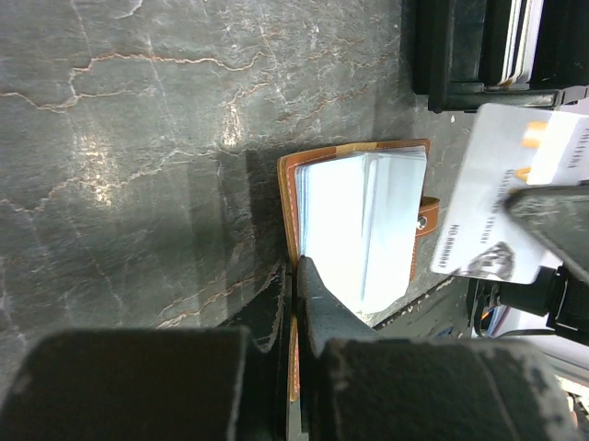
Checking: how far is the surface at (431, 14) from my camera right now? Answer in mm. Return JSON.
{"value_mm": 211}
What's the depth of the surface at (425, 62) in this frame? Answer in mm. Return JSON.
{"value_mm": 221}
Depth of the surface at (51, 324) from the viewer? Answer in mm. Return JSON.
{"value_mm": 107}
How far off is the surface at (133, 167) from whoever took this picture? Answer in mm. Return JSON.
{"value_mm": 116}
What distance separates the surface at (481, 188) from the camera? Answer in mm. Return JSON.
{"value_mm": 166}
